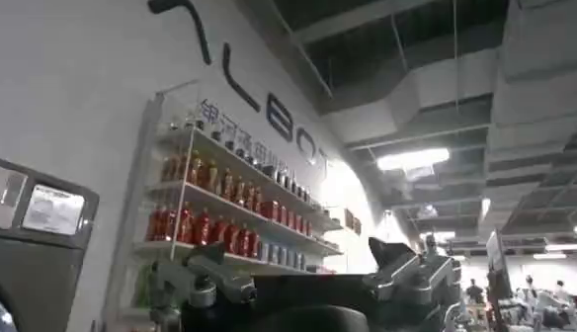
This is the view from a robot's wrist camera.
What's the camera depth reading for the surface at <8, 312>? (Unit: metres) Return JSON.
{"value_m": 0.53}
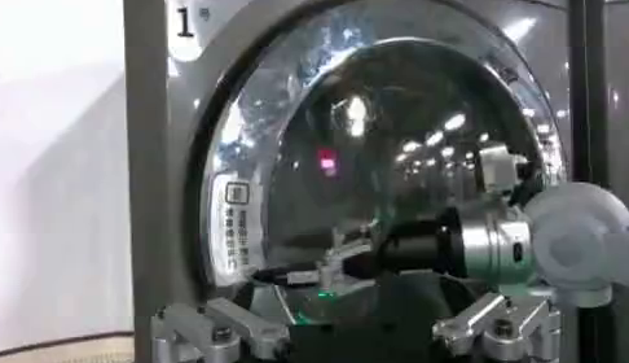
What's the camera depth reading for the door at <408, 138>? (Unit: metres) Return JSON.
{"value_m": 0.60}
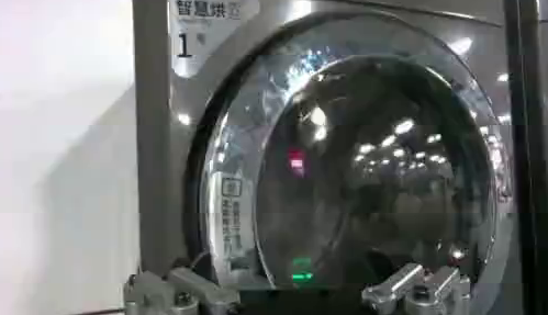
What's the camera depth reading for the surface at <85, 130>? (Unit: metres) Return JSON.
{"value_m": 1.15}
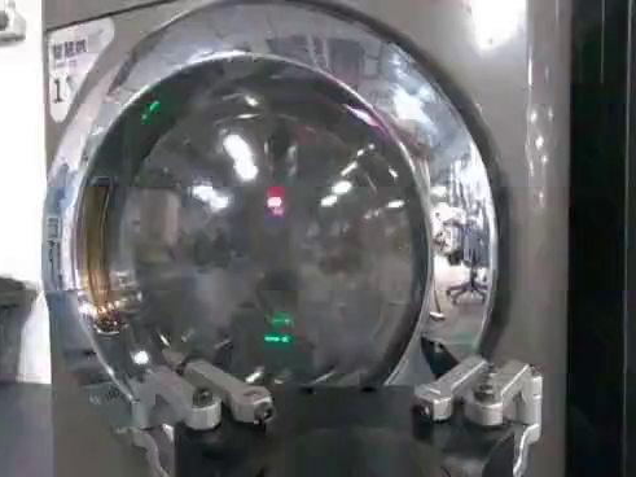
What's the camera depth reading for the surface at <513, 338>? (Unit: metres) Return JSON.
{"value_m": 0.46}
